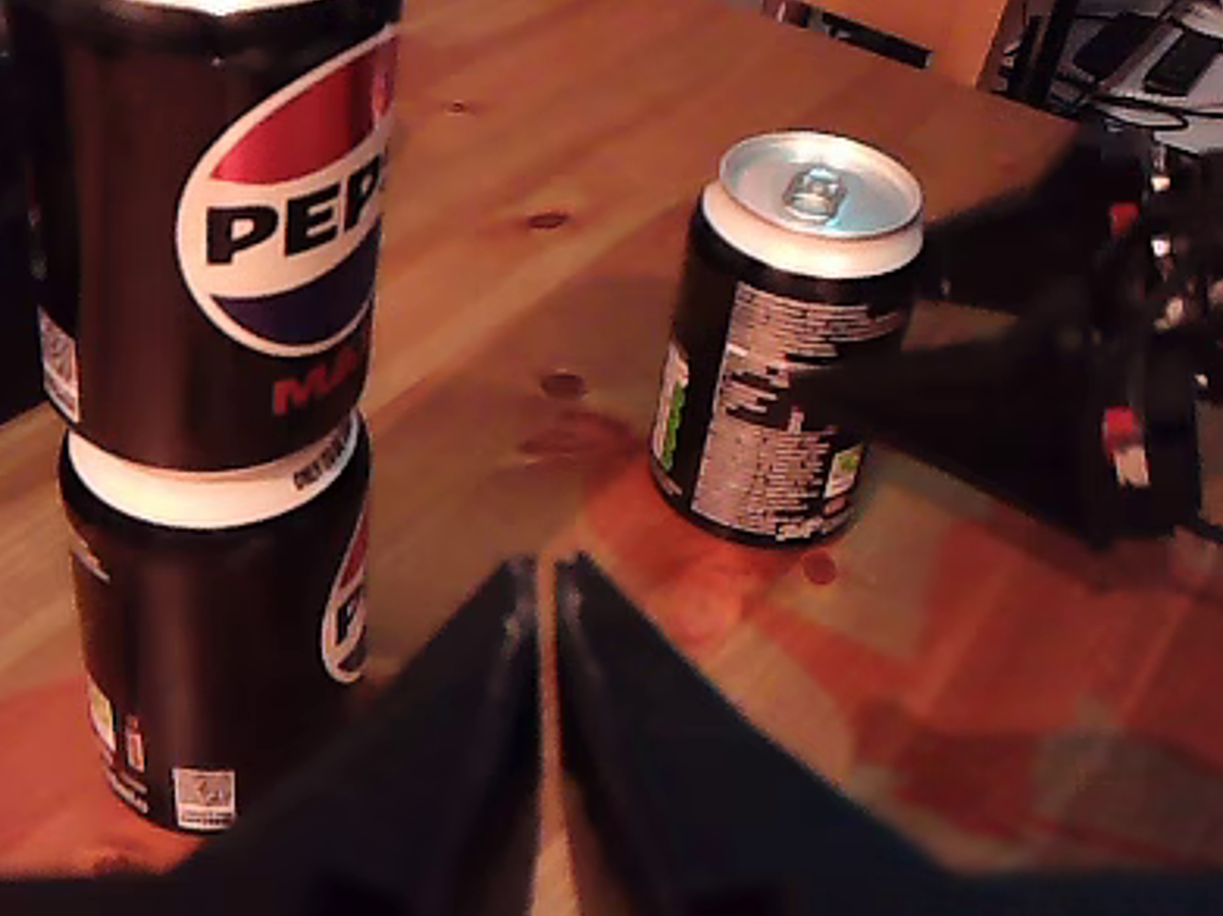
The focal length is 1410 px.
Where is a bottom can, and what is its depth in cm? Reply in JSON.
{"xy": [214, 579], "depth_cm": 28.3}
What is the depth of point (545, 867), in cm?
33.7
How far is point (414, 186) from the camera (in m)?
0.589
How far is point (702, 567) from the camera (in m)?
0.420
